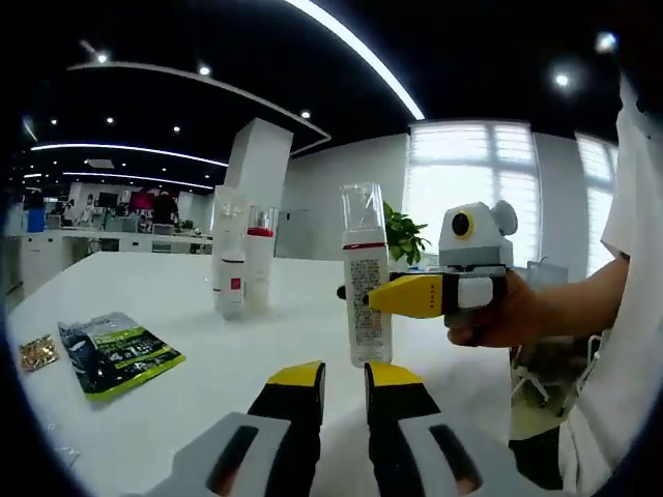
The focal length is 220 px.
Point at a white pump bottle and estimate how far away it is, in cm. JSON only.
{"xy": [365, 274], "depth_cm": 13.7}
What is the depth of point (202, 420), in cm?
8.8
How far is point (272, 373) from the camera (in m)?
0.168
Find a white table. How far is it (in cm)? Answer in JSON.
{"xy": [197, 413], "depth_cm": 9.3}
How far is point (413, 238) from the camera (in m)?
1.077
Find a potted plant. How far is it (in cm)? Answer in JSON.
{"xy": [405, 236], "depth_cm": 106.3}
